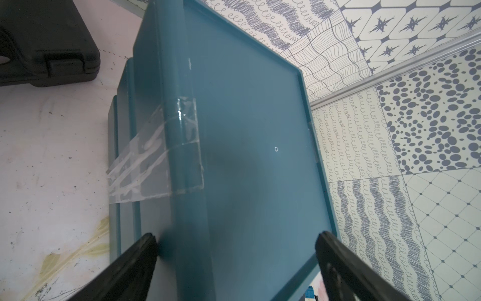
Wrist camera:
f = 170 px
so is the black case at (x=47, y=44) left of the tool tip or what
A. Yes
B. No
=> A.
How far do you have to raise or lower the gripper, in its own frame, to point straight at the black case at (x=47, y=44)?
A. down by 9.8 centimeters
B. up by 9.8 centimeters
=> B.
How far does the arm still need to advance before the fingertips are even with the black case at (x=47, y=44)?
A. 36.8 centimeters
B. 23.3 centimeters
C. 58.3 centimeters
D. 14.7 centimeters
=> D.
